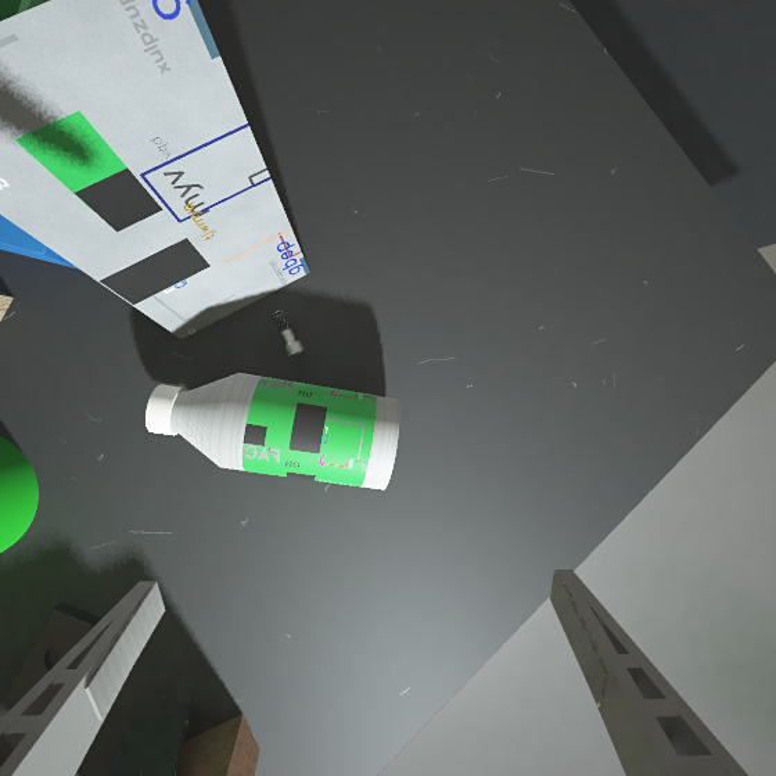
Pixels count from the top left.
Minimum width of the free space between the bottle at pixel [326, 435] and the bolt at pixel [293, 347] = 21 millimetres
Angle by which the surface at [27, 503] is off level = 87°
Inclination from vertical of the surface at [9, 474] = 3°
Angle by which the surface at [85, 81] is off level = 72°
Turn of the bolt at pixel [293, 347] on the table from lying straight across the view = 65°
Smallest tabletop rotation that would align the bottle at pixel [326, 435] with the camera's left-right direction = 10°
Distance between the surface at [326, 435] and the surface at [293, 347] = 76 millimetres
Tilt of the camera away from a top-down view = 8°
